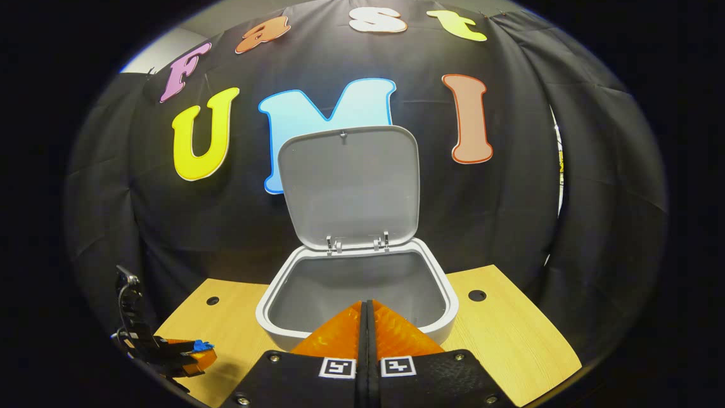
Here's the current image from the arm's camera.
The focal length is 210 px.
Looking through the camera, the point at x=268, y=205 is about 482 millimetres away.
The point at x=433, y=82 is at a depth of 401 millimetres.
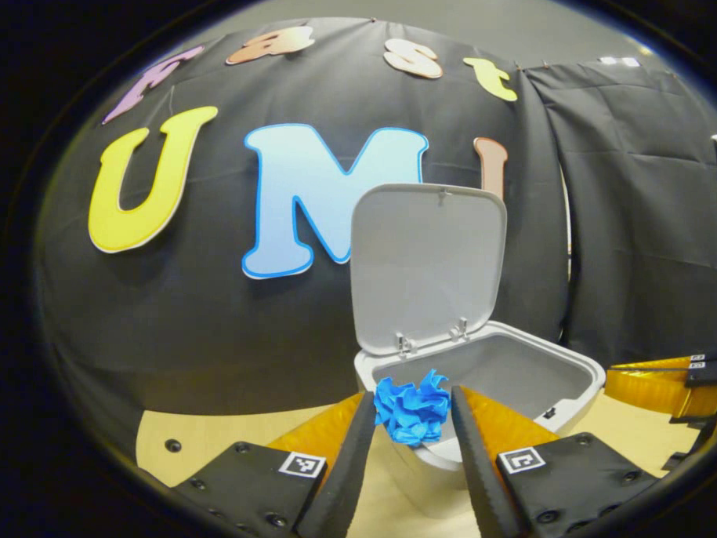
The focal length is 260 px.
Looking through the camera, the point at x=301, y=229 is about 421 millimetres away.
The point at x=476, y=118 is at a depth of 513 millimetres.
